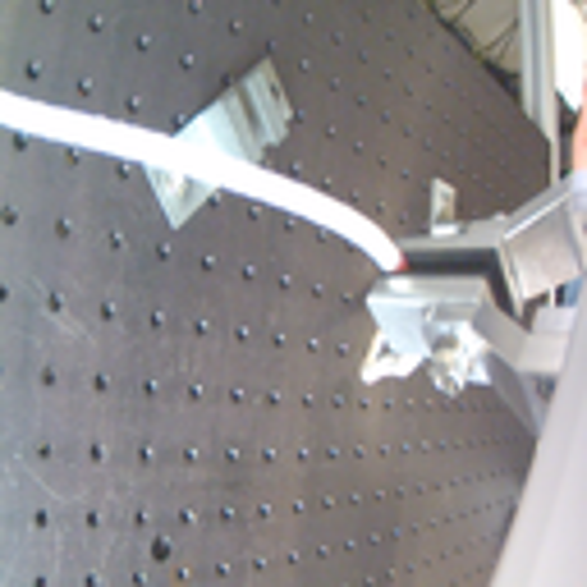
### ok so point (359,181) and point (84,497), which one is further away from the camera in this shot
Point (359,181).

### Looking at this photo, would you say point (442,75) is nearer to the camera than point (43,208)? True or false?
False.

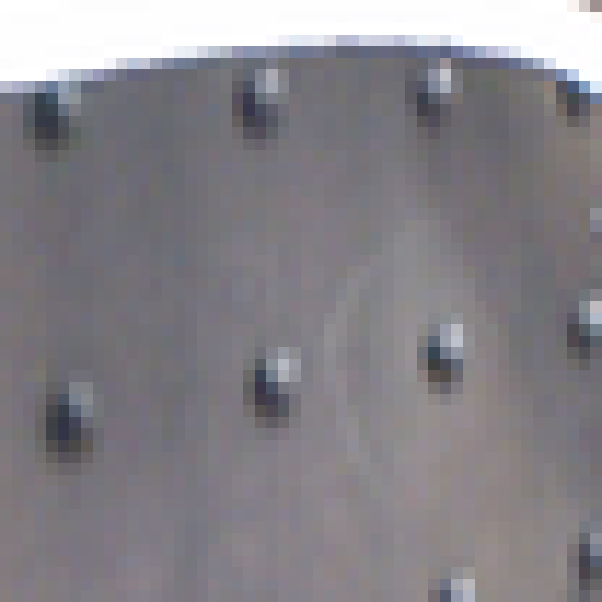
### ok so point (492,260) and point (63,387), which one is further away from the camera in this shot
Point (492,260).

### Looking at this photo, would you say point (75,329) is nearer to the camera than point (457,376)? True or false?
True.

